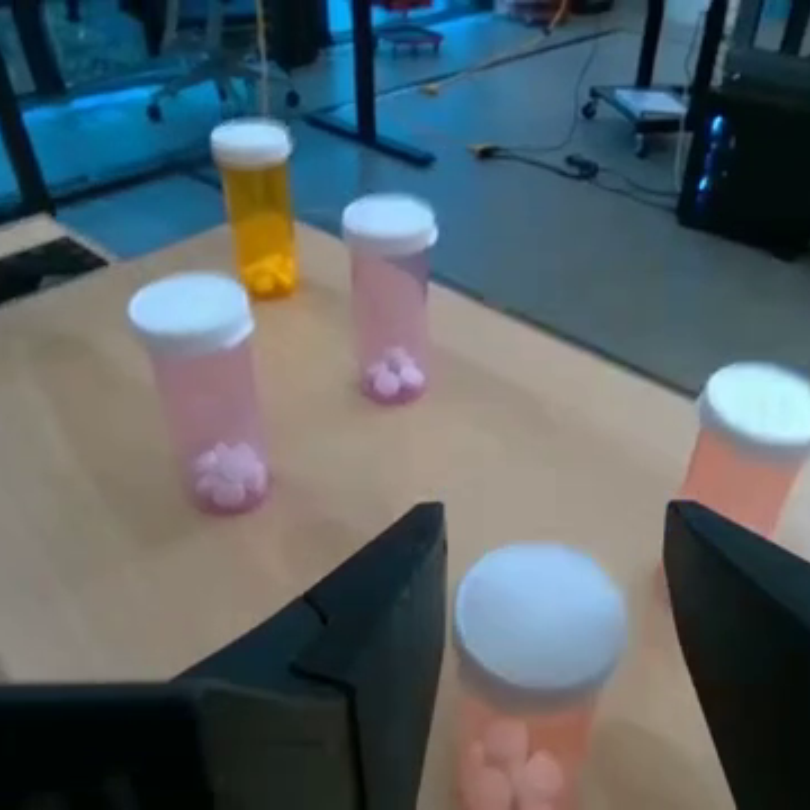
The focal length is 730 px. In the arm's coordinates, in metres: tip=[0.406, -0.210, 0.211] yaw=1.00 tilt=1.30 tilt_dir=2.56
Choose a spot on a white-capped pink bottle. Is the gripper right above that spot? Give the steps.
White-capped pink bottle: pixel (538, 678)
Going straight down, the gripper lands at: (562, 562)
Error right in the picture ≈ -0.005 m
Error up in the picture ≈ -0.019 m
Picture right, in the arm's axes = (cos(yaw), sin(yaw)) = (cos(1.00), sin(1.00)) = (0.540, 0.841)
Picture up, in the arm's axes = (-sin(yaw), cos(yaw)) = (-0.841, 0.540)
Move = error right × picture right + error up × picture up = -0.005 × (0.540, 0.841) + (-0.019) × (-0.841, 0.540) = (0.013, -0.014) m
Target = tip + move = (0.406, -0.210) + (0.013, -0.014) = (0.419, -0.224) m
Length of the move = √(0.013² + (-0.014)²) = 0.019 m
Lined up (within 0.02 m)? 0.019 < 0.02, so yes
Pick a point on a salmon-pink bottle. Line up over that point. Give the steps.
Salmon-pink bottle: pixel (754, 462)
Going straight down, the gripper lands at: (562, 562)
Error right in the picture ≈ 0.041 m
Error up in the picture ≈ 0.033 m
Picture right, in the arm's axes = (cos(yaw), sin(yaw)) = (cos(1.00), sin(1.00)) = (0.540, 0.841)
Picture up, in the arm's axes = (-sin(yaw), cos(yaw)) = (-0.841, 0.540)
Move = error right × picture right + error up × picture up = 0.041 × (0.540, 0.841) + 0.033 × (-0.841, 0.540) = (-0.006, 0.052) m
Target = tip + move = (0.406, -0.210) + (-0.006, 0.052) = (0.400, -0.158) m
Length of the move = √((-0.006)² + 0.052²) = 0.052 m
Lined up to begin with (within 0.02 m)? 0.052 ≥ 0.02, so no
